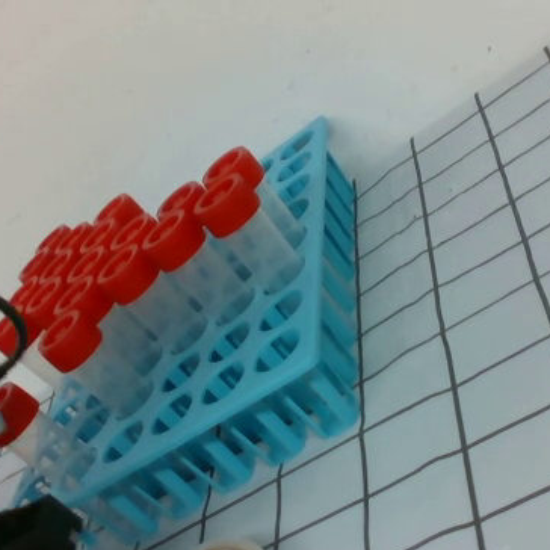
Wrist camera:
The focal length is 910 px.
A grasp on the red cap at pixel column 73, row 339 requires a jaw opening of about 25 millimeters.
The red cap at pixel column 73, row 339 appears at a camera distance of 406 millimeters.
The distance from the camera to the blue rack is 371 millimeters.
